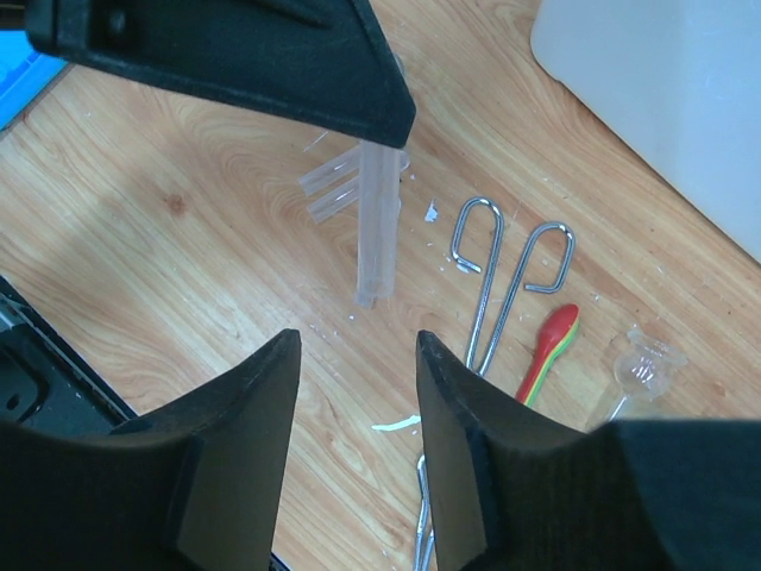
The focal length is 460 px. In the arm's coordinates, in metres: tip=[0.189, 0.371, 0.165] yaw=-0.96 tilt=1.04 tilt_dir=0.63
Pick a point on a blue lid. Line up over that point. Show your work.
Blue lid: at (27, 70)
Spot straight below the gripper: (372, 352)
Error right in the picture ≈ -0.237 m
Error up in the picture ≈ 0.190 m
Picture right, in the arm's axes = (cos(yaw), sin(yaw)) = (cos(-0.96), sin(-0.96)) = (0.574, -0.819)
Picture up, in the arm's axes = (-sin(yaw), cos(yaw)) = (0.819, 0.574)
Move = error right × picture right + error up × picture up = -0.237 × (0.574, -0.819) + 0.190 × (0.819, 0.574) = (0.020, 0.303) m
Goal = tip + move = (0.189, 0.371) + (0.020, 0.303) = (0.209, 0.674) m
Length of the move = √(0.020² + 0.303²) = 0.304 m
Lined up to begin with (within 0.02 m)? 0.304 ≥ 0.02, so no
